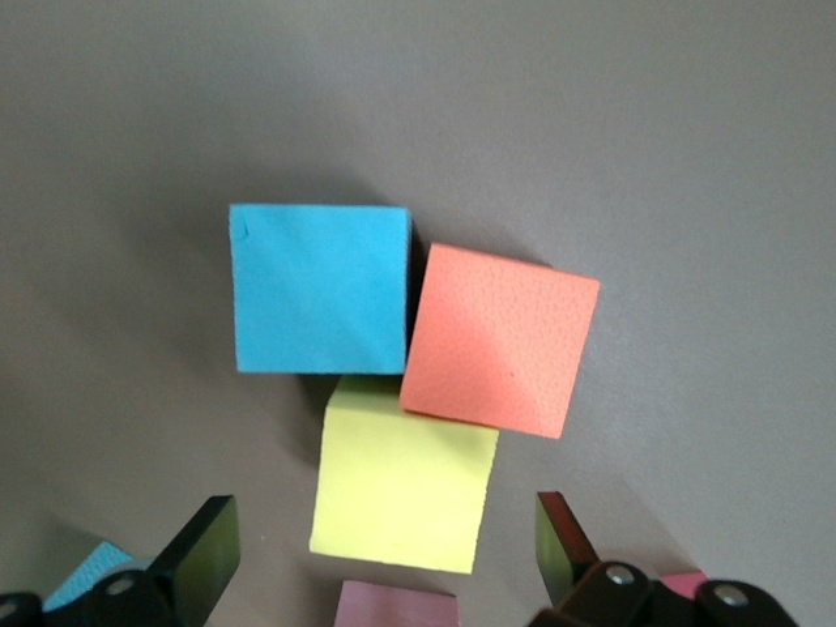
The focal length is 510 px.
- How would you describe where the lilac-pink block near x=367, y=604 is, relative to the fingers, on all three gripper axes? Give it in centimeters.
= 1.6 left, 9.7 down and 8.1 forward
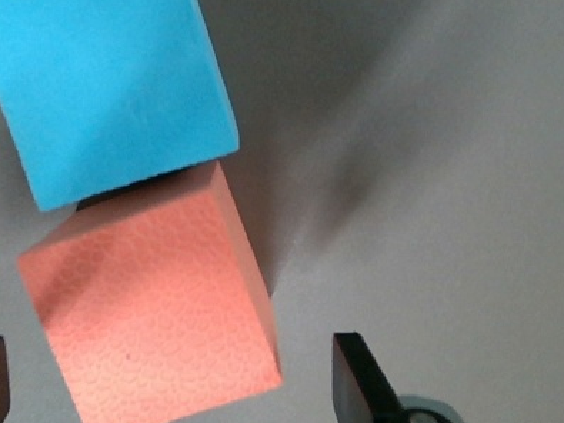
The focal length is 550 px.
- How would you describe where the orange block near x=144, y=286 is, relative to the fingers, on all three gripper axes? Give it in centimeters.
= 0.6 left, 2.2 up and 1.0 back
